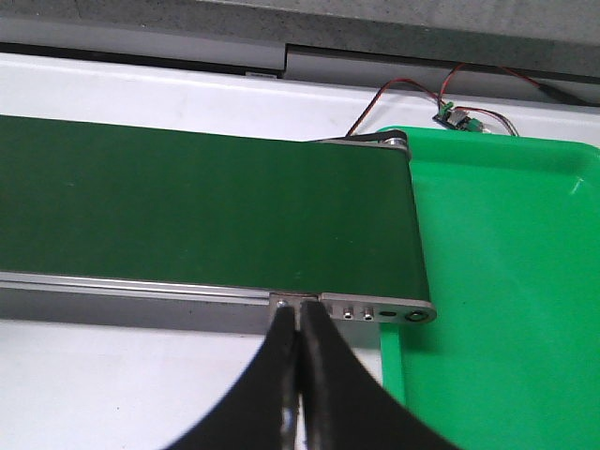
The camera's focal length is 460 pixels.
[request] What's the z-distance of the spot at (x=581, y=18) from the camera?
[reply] 20.8 in
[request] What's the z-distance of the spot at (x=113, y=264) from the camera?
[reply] 12.2 in
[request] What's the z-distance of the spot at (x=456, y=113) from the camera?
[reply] 21.0 in
